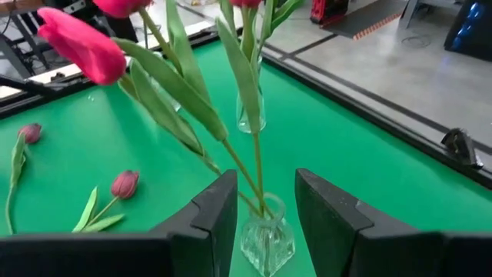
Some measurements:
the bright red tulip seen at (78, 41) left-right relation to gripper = left
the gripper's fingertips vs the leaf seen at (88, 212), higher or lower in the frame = higher
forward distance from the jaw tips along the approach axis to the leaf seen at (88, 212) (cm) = 21.2
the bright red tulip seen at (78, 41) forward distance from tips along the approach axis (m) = 0.043
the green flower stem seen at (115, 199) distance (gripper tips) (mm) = 373
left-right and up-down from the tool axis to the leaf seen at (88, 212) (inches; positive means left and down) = [9.7, 7.2]
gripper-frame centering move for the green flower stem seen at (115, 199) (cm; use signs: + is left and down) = [21.9, 18.0]
